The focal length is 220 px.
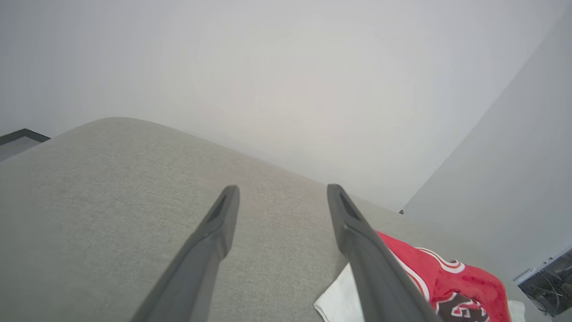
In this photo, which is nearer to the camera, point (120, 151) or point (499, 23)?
point (120, 151)

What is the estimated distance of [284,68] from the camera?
595mm

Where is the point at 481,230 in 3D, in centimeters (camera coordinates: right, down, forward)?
(84.7, 30.1, 92.7)

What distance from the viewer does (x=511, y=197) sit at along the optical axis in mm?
847

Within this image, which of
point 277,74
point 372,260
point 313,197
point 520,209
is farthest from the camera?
point 520,209

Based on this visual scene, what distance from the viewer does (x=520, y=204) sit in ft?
2.84

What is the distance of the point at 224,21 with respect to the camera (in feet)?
1.78

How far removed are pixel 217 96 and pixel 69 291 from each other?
541 millimetres

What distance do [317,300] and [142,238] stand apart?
0.686 ft

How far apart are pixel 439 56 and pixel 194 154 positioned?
684 millimetres

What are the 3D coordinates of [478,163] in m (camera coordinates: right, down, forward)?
(0.695, 0.009, 0.772)

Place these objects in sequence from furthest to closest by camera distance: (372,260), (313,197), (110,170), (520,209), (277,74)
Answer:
1. (520,209)
2. (277,74)
3. (313,197)
4. (110,170)
5. (372,260)

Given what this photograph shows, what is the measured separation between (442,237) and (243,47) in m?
0.70

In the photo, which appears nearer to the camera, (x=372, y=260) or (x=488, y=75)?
(x=372, y=260)

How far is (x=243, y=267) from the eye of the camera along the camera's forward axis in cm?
25.6

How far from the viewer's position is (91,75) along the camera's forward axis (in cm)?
61.5

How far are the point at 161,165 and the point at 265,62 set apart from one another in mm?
390

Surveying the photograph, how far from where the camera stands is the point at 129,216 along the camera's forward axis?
0.839 ft

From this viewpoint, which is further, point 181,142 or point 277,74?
point 277,74

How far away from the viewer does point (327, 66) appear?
595 millimetres

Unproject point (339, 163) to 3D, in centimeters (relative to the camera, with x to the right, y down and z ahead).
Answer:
(18.1, 0.9, 74.8)

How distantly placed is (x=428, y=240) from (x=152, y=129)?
0.65 m

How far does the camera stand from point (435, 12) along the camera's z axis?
540mm
